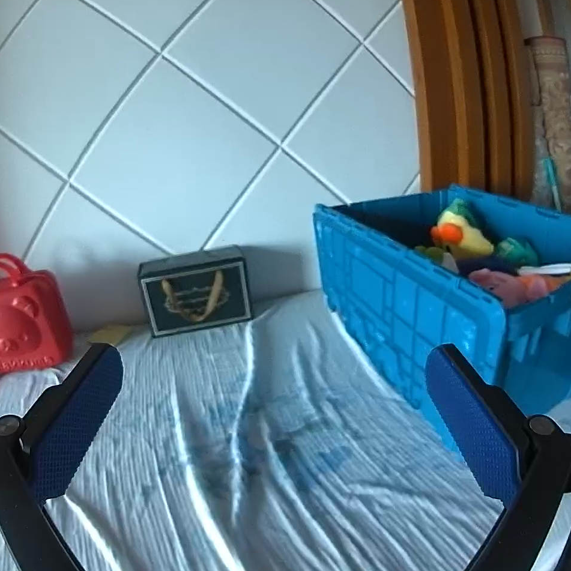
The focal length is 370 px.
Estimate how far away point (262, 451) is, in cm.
53.5
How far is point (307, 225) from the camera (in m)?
1.10
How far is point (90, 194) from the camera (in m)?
0.92
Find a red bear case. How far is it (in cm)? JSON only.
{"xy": [12, 316], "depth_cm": 70.1}
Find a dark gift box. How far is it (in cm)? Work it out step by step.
Location: (196, 293)
Opposite edges: (143, 301), (247, 281)
Apparent span = √((247 - 143)² + (301 - 281)²) = 106 px
Real span ≈ 27.4 cm
Depth = focal length × real span / apparent span = 370 × 27.4 / 106 = 95.6 cm
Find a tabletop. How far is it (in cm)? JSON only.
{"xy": [223, 459], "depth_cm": 52.5}
